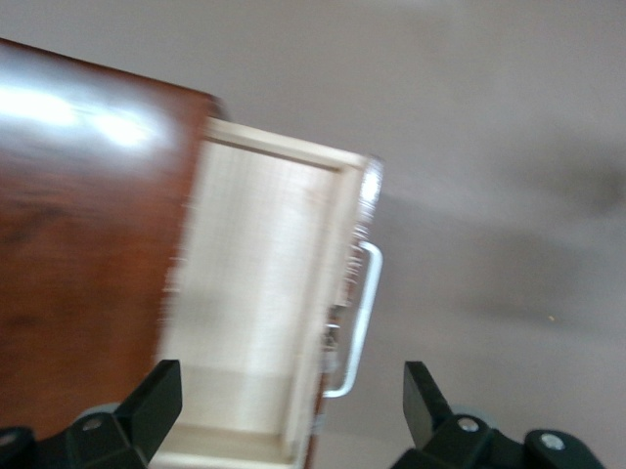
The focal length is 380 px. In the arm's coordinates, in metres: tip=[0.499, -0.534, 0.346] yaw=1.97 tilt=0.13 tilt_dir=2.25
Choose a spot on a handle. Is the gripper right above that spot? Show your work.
Handle: pixel (375, 266)
Where the gripper would land: (278, 284)
Gap right in the picture ≈ 0.138 m
Gap up in the picture ≈ 0.001 m
Picture right, in the arm's axes = (cos(yaw), sin(yaw)) = (cos(1.97), sin(1.97)) = (-0.389, 0.921)
Picture up, in the arm's axes = (-sin(yaw), cos(yaw)) = (-0.921, -0.389)
Move = gap right * picture right + gap up * picture up = 0.138 * (-0.389, 0.921) + 0.001 * (-0.921, -0.389) = (-0.055, 0.127) m
Target = tip + move = (0.499, -0.534) + (-0.055, 0.127) = (0.444, -0.407) m
Length of the move = sqrt((-0.055)^2 + 0.127^2) = 0.138 m
Lined up (within 0.02 m)? 0.138 >= 0.02, so no
